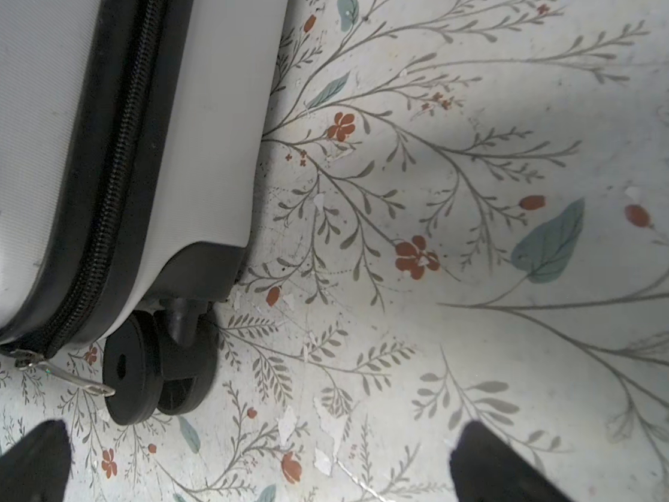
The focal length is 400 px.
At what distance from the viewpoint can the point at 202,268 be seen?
0.188m

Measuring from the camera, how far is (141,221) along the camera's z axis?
14.5cm

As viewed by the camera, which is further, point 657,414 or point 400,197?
point 400,197

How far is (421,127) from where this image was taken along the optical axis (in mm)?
197

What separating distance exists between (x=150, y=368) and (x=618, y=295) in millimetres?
199

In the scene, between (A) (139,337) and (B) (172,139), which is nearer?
(B) (172,139)

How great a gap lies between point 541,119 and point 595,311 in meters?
0.071

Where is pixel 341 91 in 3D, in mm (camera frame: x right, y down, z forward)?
(2, -82, 218)

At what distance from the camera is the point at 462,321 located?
18.3 cm

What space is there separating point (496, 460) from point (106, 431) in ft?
0.933

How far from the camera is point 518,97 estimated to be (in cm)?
18.1

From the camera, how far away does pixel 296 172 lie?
226mm

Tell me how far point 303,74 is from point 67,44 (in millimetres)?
139

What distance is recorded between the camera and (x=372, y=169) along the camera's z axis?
8.13 inches

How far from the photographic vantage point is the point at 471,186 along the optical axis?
0.185 m

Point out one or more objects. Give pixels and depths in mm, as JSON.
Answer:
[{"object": "small double wheel", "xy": [155, 368], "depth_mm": 201}, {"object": "black zipper", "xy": [137, 114], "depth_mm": 134}]

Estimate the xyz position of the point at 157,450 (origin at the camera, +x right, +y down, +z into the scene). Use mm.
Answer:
(-115, 119, 253)

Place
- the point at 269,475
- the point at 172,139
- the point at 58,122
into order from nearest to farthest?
the point at 58,122, the point at 172,139, the point at 269,475
